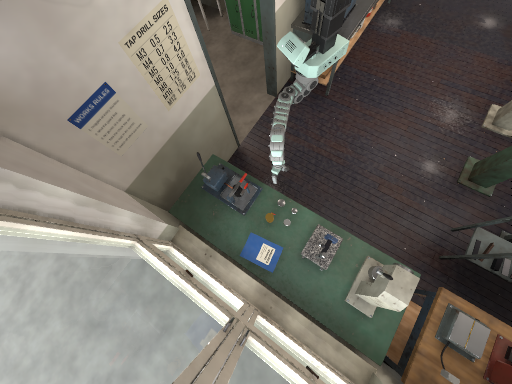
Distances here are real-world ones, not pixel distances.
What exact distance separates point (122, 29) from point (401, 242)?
10.119ft

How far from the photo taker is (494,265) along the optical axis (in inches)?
76.96

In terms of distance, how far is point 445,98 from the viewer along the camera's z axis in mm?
2945

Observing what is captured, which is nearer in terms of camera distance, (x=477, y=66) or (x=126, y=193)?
(x=126, y=193)

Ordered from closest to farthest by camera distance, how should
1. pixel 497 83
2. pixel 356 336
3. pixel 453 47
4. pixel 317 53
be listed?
pixel 317 53
pixel 356 336
pixel 497 83
pixel 453 47

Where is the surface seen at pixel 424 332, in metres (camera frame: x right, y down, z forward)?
(1.160, 0.967, 1.457)

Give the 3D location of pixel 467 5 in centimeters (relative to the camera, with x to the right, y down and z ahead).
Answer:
(343.0, -302.5, 343.2)

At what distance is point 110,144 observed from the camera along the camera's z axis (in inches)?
56.12

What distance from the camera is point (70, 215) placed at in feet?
2.98

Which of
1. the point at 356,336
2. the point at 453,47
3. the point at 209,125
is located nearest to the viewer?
the point at 356,336

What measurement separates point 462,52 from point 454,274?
323.7 cm

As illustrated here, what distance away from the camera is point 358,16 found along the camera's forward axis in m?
2.46

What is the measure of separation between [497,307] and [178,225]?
10.705 ft

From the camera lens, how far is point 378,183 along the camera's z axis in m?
2.68

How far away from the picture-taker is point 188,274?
1.25 meters

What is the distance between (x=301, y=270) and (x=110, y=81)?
5.899 ft

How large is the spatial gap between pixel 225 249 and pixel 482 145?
3422 millimetres

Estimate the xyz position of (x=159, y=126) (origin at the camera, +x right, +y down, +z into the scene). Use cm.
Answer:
(-77.3, -52.4, 169.4)

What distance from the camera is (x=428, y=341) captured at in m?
1.44

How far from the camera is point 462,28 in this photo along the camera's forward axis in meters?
3.30

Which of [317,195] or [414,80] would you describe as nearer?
[317,195]

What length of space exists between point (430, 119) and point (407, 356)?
2.86 metres
